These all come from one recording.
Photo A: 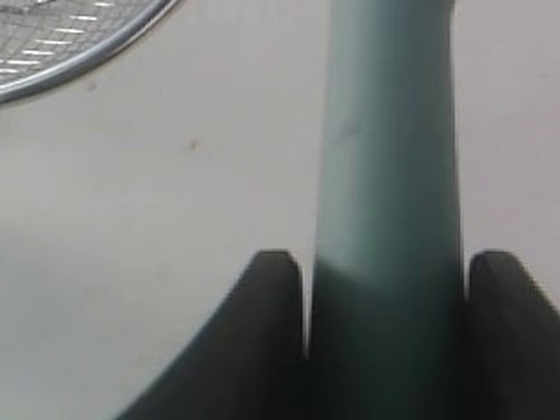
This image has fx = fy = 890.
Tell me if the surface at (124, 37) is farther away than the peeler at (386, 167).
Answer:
yep
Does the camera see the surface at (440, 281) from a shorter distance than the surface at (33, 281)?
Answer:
yep
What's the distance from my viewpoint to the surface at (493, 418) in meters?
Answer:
0.093 metres
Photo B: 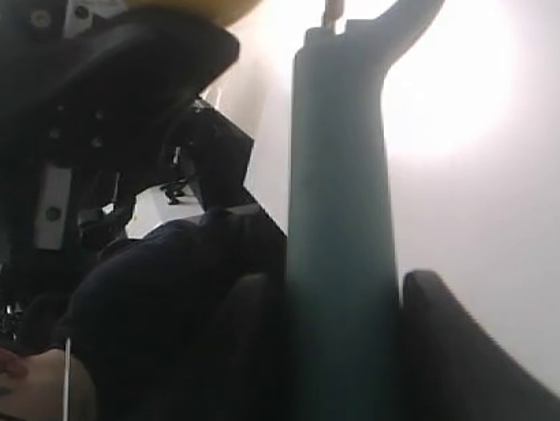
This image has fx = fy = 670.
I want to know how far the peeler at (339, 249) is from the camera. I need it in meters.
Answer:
0.106 metres
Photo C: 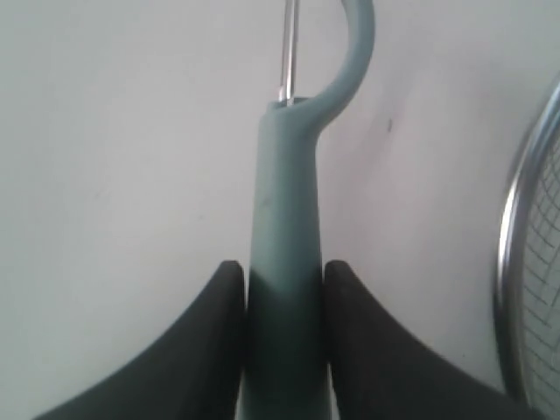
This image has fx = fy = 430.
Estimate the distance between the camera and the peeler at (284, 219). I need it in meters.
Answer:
0.121 metres
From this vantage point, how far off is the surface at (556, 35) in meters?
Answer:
0.180 metres
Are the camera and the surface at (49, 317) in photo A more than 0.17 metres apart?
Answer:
yep
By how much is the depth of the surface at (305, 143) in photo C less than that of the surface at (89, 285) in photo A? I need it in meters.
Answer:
0.182 metres
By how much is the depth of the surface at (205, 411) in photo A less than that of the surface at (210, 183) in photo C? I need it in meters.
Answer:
0.095 metres
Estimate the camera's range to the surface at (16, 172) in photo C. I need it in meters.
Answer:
0.184 metres
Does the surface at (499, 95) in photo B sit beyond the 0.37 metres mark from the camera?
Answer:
yep
